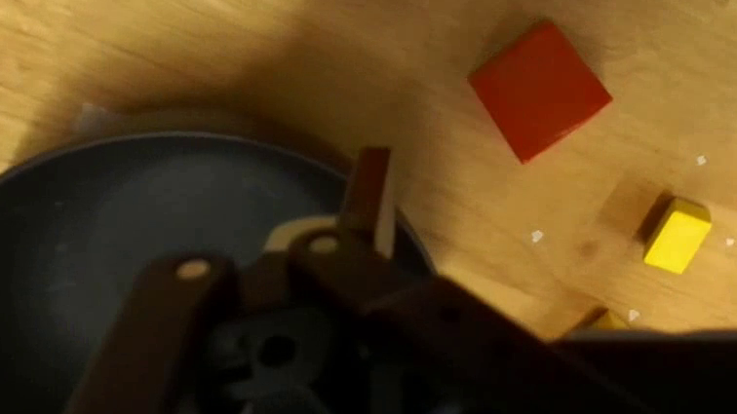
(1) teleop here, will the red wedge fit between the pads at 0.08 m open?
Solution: Yes
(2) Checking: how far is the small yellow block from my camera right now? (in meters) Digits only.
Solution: 0.312
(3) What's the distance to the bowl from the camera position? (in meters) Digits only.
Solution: 0.268
